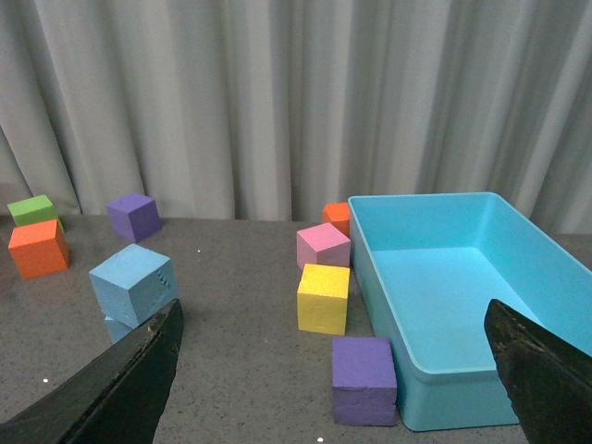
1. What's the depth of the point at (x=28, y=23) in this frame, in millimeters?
576 mm
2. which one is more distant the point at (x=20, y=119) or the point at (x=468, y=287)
the point at (x=20, y=119)
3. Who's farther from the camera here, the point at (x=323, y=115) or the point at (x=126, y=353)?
the point at (x=323, y=115)
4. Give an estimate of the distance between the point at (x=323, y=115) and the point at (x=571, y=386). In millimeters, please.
616 mm
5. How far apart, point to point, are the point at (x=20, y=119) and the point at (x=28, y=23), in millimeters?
152 mm
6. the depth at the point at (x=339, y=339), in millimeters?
373 mm
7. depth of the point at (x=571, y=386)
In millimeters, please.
71 mm
